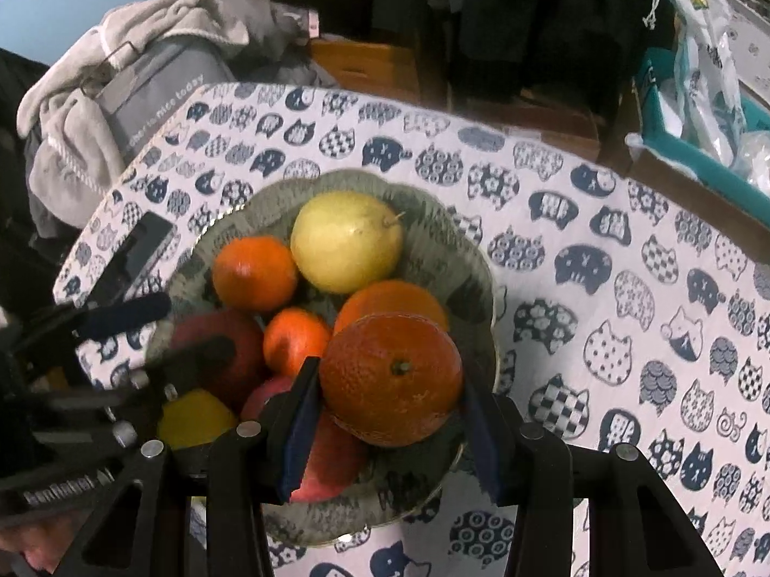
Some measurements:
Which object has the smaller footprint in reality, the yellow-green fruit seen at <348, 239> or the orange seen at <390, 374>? the orange
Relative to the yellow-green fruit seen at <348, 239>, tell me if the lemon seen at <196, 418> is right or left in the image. left
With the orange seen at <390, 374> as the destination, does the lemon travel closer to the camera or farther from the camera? closer
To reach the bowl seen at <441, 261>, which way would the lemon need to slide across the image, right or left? right
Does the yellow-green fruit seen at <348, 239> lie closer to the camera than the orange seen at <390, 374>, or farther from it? farther
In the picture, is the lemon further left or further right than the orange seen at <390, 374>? left
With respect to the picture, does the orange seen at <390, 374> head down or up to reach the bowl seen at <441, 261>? up
